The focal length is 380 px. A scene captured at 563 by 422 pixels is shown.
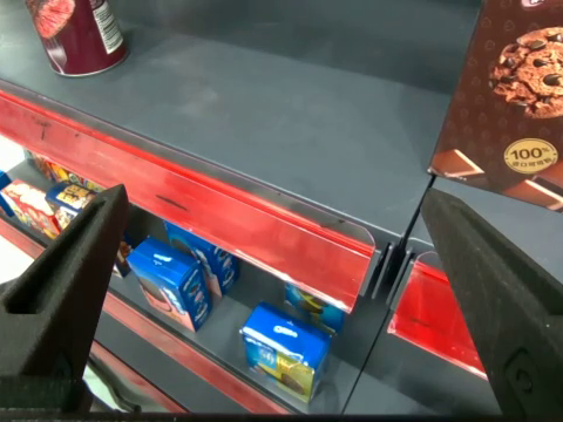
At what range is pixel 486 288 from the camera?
0.309ft

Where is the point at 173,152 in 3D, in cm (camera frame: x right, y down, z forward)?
(-7.0, -3.7, 24.3)

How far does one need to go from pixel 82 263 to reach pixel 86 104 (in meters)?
0.242

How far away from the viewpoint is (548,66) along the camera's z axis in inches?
6.13

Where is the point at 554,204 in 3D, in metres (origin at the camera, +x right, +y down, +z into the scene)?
(0.129, -0.003, 0.192)

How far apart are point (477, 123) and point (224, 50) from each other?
22.7 centimetres

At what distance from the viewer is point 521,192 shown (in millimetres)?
197

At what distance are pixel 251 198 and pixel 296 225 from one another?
31mm

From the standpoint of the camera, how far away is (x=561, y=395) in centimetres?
7.3

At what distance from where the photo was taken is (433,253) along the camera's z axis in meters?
0.182

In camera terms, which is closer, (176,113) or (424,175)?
(424,175)

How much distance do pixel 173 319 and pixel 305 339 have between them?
0.814ft

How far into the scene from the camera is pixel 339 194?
8.38 inches

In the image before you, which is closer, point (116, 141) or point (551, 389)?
point (551, 389)

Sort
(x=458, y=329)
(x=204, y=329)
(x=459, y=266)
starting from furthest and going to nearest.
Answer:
(x=204, y=329)
(x=458, y=329)
(x=459, y=266)

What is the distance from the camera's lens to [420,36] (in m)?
0.338

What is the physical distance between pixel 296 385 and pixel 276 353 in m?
0.069

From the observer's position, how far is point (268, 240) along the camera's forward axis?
0.224m

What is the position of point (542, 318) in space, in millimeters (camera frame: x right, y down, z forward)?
(51, 21, 80)

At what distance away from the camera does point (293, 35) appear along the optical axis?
1.136 ft

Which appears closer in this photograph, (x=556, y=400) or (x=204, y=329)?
(x=556, y=400)

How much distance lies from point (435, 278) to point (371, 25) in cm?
26.7

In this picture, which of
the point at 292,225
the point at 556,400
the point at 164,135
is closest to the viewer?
the point at 556,400
